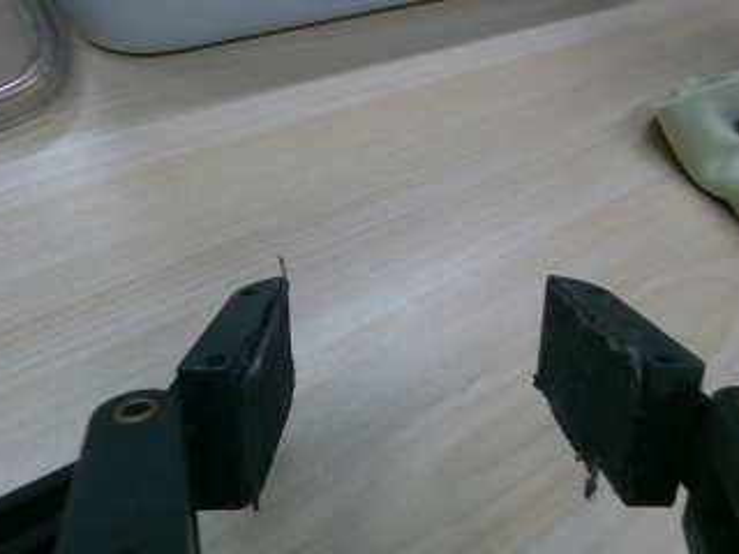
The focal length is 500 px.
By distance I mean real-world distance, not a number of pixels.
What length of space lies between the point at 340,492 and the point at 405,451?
0.059 ft

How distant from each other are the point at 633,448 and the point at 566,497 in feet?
0.203

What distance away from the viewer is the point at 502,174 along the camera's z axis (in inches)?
7.05

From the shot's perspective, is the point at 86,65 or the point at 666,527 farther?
the point at 86,65

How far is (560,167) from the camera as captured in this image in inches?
7.36

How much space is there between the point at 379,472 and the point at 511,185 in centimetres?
11.0

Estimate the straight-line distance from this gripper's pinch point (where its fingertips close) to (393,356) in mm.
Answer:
25

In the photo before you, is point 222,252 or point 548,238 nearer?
point 222,252

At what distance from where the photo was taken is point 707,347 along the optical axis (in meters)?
0.152

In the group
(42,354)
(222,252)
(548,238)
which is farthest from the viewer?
(548,238)

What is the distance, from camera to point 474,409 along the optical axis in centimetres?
12.8

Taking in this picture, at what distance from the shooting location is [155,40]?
0.573ft

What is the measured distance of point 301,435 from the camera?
0.117 metres

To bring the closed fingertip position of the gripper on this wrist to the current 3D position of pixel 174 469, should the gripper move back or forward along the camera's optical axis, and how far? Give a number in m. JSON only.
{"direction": "back", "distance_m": 0.060}

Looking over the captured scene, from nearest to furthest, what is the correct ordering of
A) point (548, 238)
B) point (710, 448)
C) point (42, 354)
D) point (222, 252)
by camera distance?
point (710, 448) → point (42, 354) → point (222, 252) → point (548, 238)

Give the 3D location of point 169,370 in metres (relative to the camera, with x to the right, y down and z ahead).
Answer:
(-0.048, 0.022, 0.120)

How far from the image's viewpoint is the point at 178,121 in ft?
0.542

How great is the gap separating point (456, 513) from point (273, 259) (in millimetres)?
81

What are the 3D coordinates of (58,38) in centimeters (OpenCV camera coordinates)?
(-10.7, -8.3, 17.3)

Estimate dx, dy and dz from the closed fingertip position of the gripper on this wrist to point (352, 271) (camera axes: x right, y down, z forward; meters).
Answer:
(-0.017, -0.008, 0.033)

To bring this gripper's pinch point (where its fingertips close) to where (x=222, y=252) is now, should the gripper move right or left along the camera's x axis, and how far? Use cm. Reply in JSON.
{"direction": "left", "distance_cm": 5.3}

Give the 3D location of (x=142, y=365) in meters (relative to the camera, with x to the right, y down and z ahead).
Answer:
(-0.054, 0.021, 0.119)

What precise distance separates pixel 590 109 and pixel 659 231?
0.065 meters

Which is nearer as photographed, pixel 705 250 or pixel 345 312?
pixel 345 312

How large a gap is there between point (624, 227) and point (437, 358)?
92 millimetres

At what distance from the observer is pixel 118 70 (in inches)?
6.83

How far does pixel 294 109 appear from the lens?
17.8 cm
